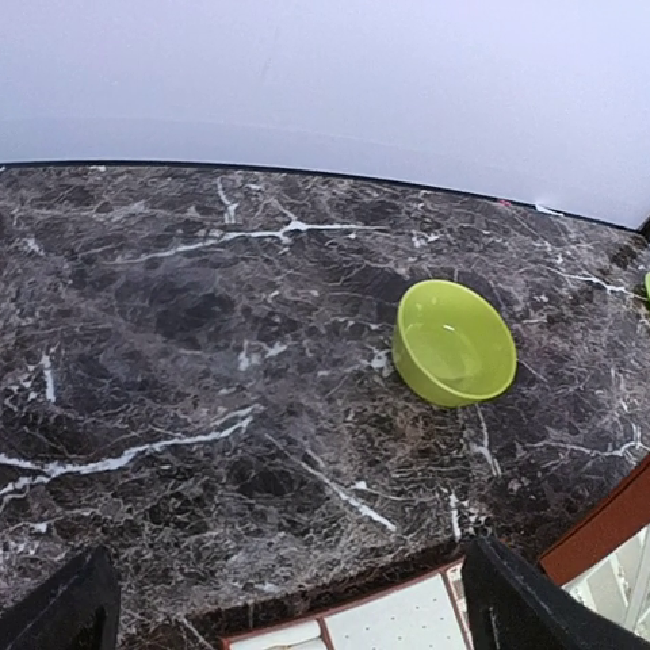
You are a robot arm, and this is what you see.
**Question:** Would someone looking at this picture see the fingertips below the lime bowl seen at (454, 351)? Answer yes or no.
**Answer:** Yes.

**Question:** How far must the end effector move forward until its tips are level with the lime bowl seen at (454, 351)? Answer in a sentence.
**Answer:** The gripper's remaining advance to be level with the lime bowl seen at (454, 351) is 29.3 centimetres.

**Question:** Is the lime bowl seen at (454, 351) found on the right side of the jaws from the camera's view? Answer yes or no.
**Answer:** Yes

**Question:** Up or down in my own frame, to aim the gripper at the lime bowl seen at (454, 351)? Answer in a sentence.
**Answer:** To aim directly at the lime bowl seen at (454, 351), the end effector must shift, in its own frame, down.

